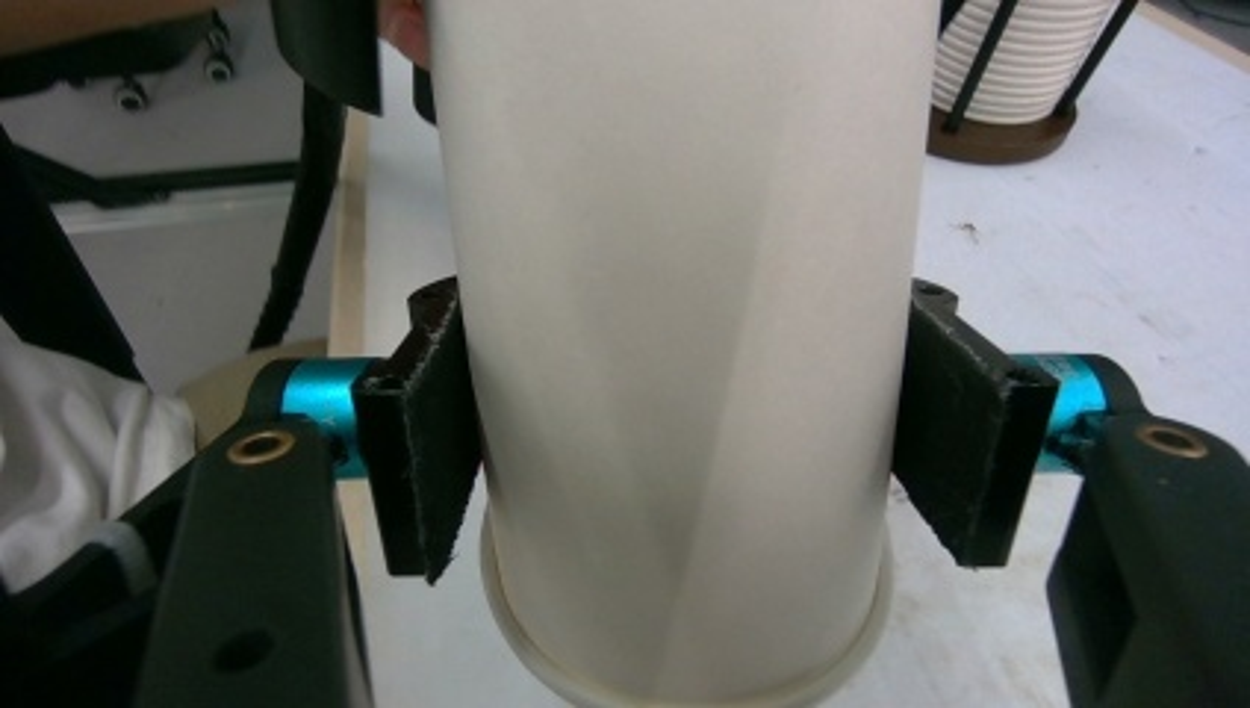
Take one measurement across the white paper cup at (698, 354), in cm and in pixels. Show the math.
True size ≈ 5.9 cm
Endpoints: (470, 354), (903, 354)
Size in pixels = 903 − 470 = 433 px
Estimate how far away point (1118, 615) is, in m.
0.066
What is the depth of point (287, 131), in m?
1.522
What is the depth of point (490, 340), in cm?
8.4
